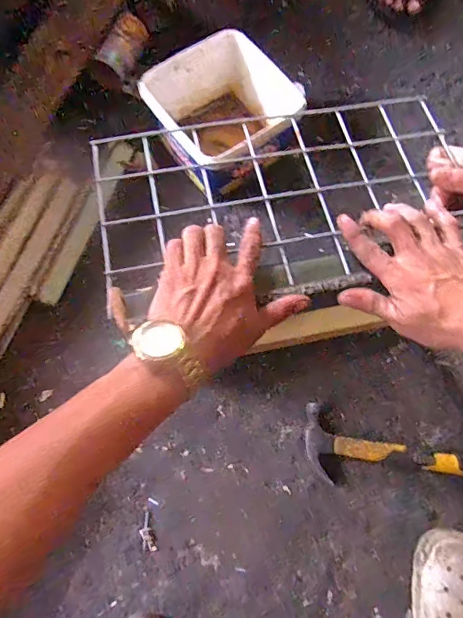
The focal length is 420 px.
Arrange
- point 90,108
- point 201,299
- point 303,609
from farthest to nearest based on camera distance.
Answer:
point 90,108 > point 303,609 > point 201,299

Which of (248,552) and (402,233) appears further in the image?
(248,552)

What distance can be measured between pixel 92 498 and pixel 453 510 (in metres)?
0.471

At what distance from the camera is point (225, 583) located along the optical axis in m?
0.541

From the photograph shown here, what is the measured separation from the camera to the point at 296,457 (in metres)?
0.584

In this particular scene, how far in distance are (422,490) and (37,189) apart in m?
0.695

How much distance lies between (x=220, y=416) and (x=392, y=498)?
251 millimetres

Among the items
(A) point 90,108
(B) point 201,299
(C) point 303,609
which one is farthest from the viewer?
(A) point 90,108

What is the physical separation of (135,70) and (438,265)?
609 millimetres

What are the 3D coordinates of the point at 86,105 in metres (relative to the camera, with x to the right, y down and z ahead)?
(-0.239, -0.334, 0.695)

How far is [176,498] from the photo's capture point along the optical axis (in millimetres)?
568

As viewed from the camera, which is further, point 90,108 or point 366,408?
point 90,108

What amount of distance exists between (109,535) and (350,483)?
32.1 centimetres

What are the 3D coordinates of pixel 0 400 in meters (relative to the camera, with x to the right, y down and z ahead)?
(-0.312, 0.123, 0.581)

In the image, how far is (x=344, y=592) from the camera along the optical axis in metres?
0.540

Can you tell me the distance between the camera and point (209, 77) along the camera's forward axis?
66.8cm

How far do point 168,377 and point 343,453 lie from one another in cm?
34.7

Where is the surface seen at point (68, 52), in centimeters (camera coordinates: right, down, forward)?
(-25.4, -40.1, 65.7)

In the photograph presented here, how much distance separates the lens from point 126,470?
570 mm

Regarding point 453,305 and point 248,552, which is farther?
point 248,552

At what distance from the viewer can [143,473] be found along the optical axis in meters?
0.572

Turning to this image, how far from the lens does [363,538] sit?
1.812 feet

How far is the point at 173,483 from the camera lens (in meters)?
0.573
